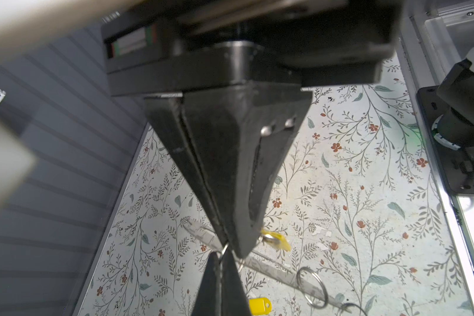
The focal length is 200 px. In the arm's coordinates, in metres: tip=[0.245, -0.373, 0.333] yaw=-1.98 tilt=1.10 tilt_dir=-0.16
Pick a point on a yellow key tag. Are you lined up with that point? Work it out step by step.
Yellow key tag: pixel (259, 304)
Going straight down, the gripper lands at: (299, 281)
Gap right in the picture ≈ -0.073 m
Gap up in the picture ≈ -0.031 m
Picture right, in the arm's axes = (cos(yaw), sin(yaw)) = (cos(-1.98), sin(-1.98)) = (-0.398, -0.917)
Picture up, in the arm's axes = (-sin(yaw), cos(yaw)) = (0.917, -0.398)
Move = gap right × picture right + gap up × picture up = -0.073 × (-0.398, -0.917) + (-0.031) × (0.917, -0.398) = (0.001, 0.079) m
Goal = tip + move = (0.245, -0.373) + (0.001, 0.079) = (0.246, -0.294) m
Distance to move = √(0.001² + 0.079²) = 0.079 m
Lined up (within 0.02 m)? 0.079 ≥ 0.02, so no
